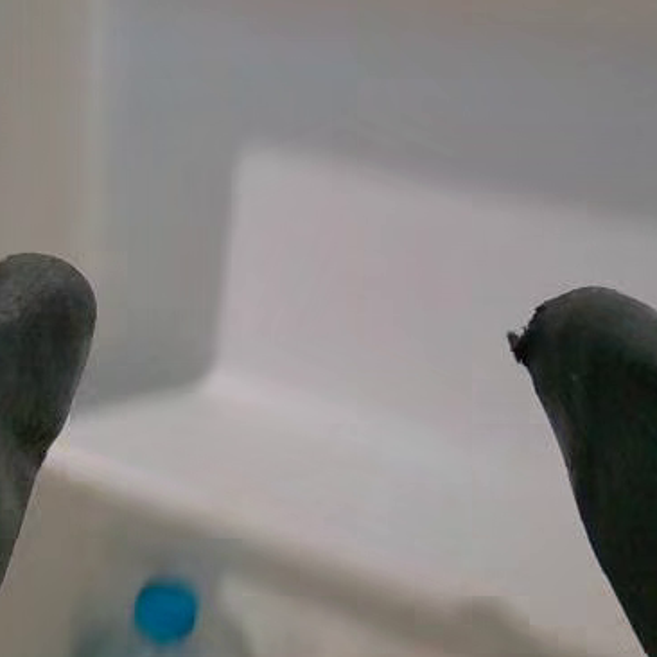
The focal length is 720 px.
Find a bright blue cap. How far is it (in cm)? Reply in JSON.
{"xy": [167, 602], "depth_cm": 33.0}
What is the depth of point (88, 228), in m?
0.28
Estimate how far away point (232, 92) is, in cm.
25.4
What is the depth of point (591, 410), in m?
0.09
